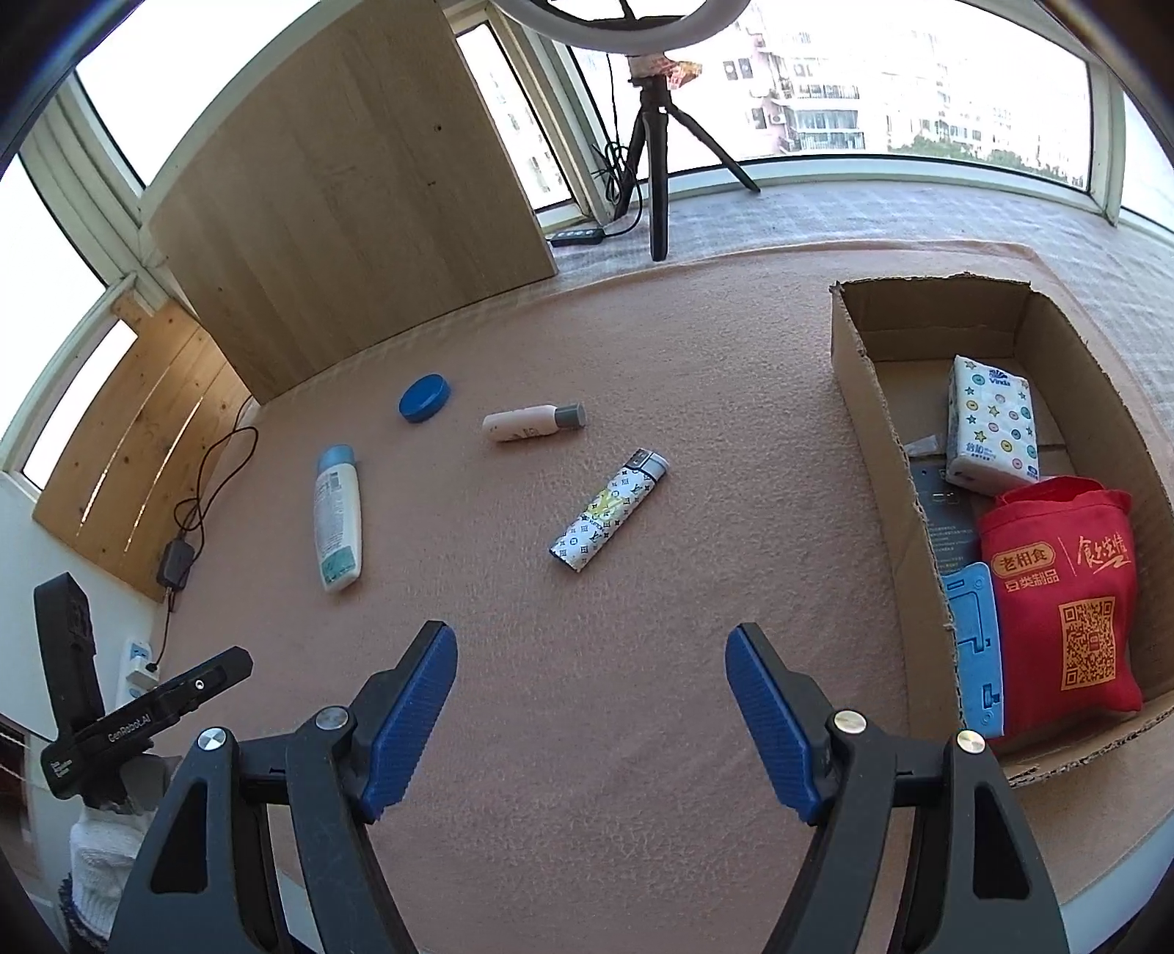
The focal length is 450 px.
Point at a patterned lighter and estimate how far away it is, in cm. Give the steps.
Location: (610, 511)
Opposite edges: (562, 562), (658, 455)
Apparent span = sqrt((658 - 562)^2 + (562 - 455)^2) = 144 px
Actual span: about 8.2 cm
Distance = focal length * actual span / apparent span = 450 * 8.2 / 144 = 25.6 cm
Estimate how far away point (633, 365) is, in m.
0.32
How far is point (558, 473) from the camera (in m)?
0.29
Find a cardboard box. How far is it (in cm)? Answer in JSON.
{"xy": [877, 448], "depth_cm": 18.6}
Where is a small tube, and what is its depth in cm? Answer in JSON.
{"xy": [533, 424], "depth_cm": 30.3}
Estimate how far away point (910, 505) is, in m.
0.14
